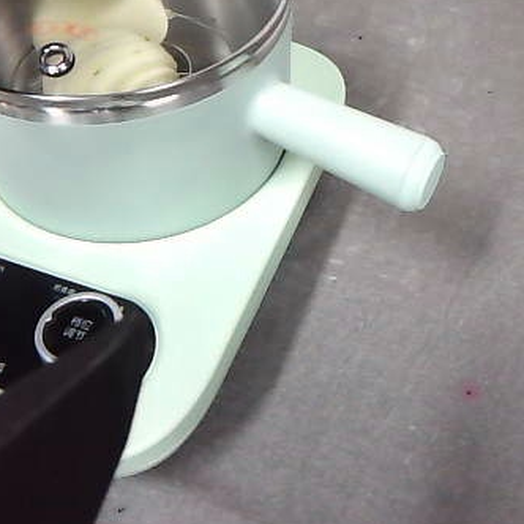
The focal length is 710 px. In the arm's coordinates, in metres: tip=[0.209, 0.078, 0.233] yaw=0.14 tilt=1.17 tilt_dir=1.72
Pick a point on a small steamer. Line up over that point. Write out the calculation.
Small steamer: at (133, 160)
Going straight down, the gripper lands: below the image
Error right in the image ~ -0.089 m
Error up in the image ~ 0.139 m
Image right, in the arm's axes = (cos(yaw), sin(yaw)) = (cos(0.14), sin(0.14)) = (0.990, 0.140)
Image up, in the arm's axes = (-sin(yaw), cos(yaw)) = (-0.140, 0.990)
Move = error right * image right + error up * image up = -0.089 * (0.990, 0.140) + 0.139 * (-0.140, 0.990) = (-0.108, 0.125) m
Target = tip + move = (0.209, 0.078) + (-0.108, 0.125) = (0.101, 0.203) m
Length of the move = sqrt((-0.108)**2 + 0.125**2) = 0.165 m
Lined up to begin with (within 0.02 m)? 0.165 >= 0.02, so no
